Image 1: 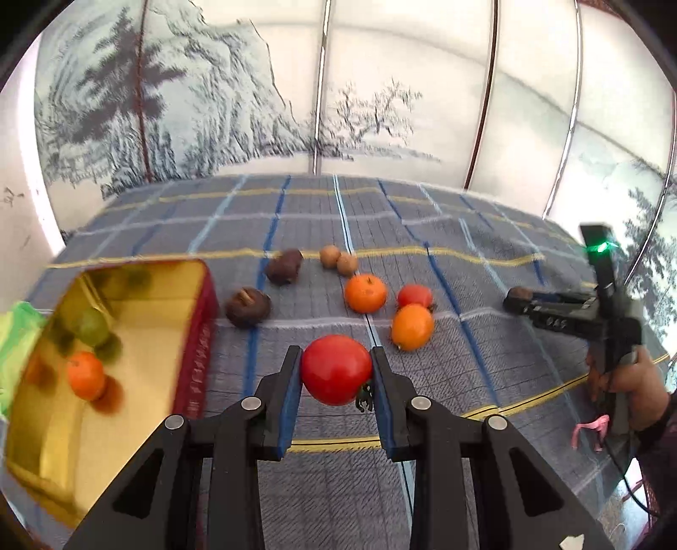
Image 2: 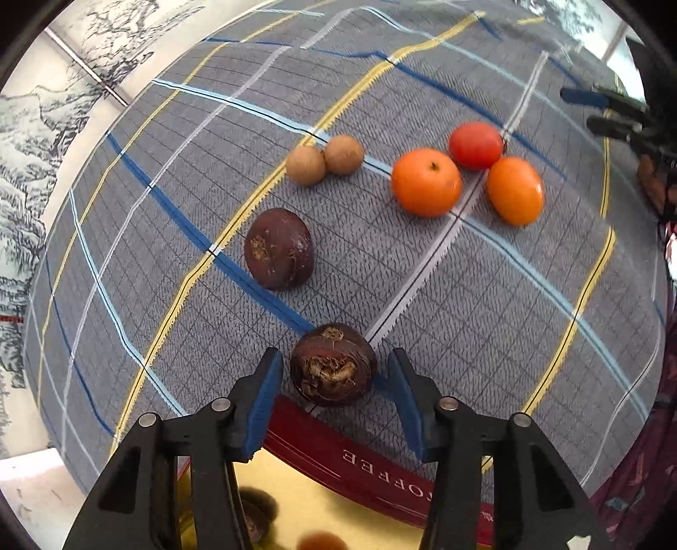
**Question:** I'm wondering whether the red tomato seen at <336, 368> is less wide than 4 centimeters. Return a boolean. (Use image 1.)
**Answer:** True

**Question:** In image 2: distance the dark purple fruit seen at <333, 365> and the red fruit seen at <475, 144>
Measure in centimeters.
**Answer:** approx 14.1 centimeters

